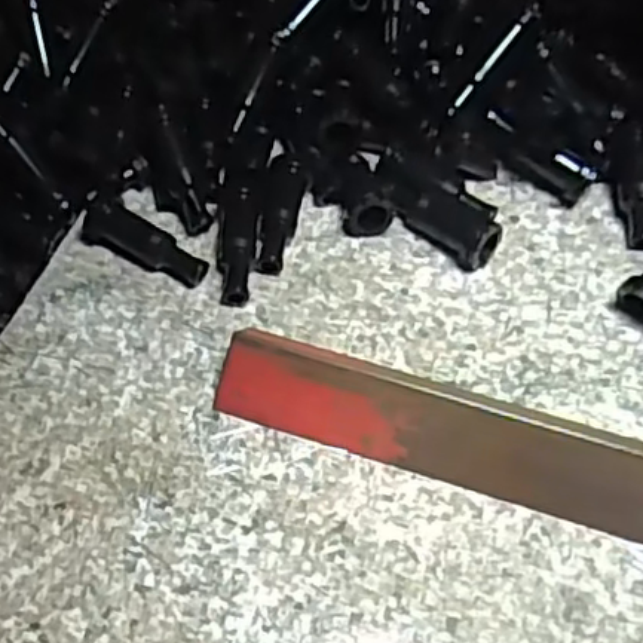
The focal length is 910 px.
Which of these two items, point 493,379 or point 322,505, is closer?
point 322,505

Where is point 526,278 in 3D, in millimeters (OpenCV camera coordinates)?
(101, -21, 479)

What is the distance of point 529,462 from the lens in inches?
15.52

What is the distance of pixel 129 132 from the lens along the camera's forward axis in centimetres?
48.1

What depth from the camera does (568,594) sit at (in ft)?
1.213

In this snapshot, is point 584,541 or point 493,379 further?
point 493,379

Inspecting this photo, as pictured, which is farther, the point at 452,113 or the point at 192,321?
the point at 452,113

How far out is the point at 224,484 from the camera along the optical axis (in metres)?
0.383

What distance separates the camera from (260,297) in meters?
0.452

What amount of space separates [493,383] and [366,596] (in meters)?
0.126

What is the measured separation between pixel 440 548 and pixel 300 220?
195 mm

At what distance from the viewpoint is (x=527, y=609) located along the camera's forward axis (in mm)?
363

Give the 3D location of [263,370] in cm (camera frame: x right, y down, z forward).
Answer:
(-2.6, 2.1, 39.6)

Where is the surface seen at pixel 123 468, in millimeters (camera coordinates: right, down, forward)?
(-85, 63, 383)

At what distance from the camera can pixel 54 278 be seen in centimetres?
44.8

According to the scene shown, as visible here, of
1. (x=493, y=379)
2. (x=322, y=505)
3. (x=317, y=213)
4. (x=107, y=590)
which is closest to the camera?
(x=107, y=590)

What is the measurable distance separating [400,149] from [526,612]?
0.819 feet

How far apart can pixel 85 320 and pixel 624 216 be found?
28.5 centimetres

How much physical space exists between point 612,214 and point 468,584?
0.239 metres

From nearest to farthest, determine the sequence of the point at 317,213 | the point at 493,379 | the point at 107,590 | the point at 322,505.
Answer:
the point at 107,590 → the point at 322,505 → the point at 493,379 → the point at 317,213

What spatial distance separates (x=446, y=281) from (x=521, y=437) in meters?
0.105

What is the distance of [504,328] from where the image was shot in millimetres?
456

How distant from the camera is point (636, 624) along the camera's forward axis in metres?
0.365
